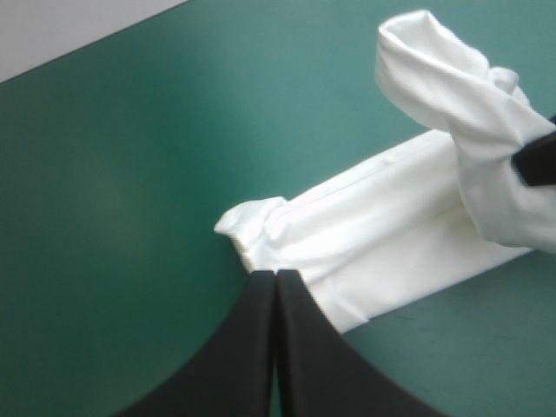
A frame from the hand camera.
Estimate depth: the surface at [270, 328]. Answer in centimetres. 9.1 cm.
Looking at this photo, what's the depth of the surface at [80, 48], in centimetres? 53.6 cm.
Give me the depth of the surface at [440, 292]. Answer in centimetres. 37.8 cm.
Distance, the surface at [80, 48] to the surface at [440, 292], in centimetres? 49.3 cm.
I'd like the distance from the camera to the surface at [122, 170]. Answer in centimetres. 47.5 cm.
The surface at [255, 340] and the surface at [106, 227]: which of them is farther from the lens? The surface at [106, 227].
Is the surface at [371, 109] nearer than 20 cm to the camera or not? No.
